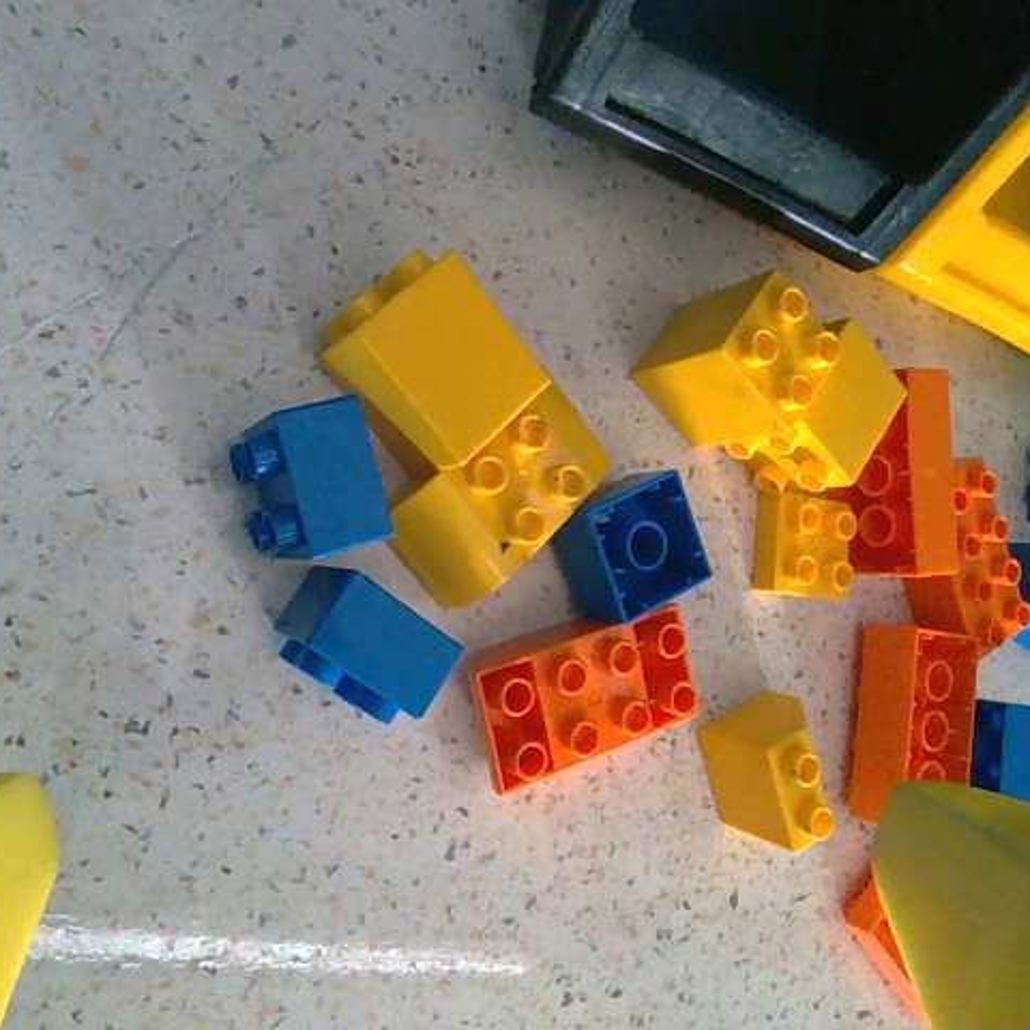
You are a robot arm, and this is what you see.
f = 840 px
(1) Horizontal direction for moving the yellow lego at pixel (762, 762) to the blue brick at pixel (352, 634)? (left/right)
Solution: Left
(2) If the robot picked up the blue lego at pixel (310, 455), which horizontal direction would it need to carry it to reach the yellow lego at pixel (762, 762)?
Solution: Right
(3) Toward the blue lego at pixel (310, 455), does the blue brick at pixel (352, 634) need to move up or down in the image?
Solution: Up
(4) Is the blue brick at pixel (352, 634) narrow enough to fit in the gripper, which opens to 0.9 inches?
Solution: Nope
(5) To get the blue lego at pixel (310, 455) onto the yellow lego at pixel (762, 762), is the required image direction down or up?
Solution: Down
